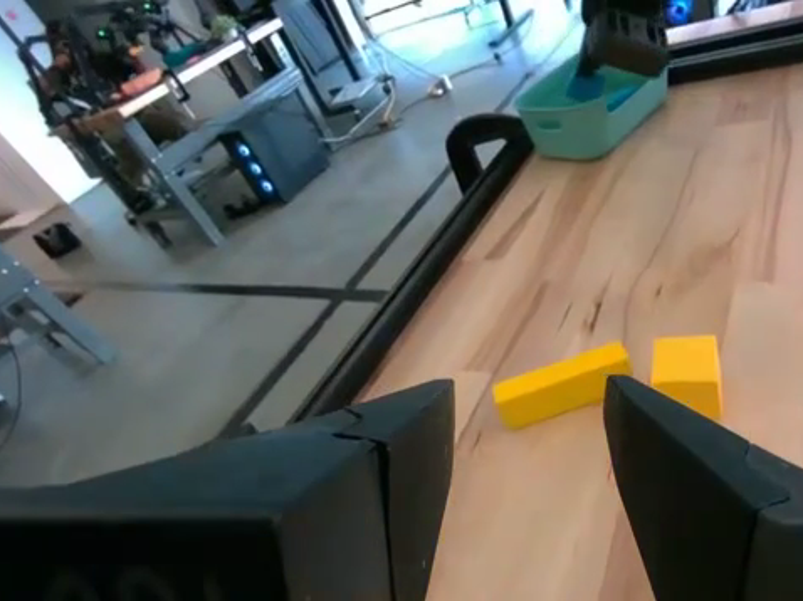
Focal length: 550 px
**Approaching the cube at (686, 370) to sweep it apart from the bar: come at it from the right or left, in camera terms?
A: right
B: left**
B: left

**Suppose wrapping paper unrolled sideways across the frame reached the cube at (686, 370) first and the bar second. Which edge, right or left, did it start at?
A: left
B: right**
B: right

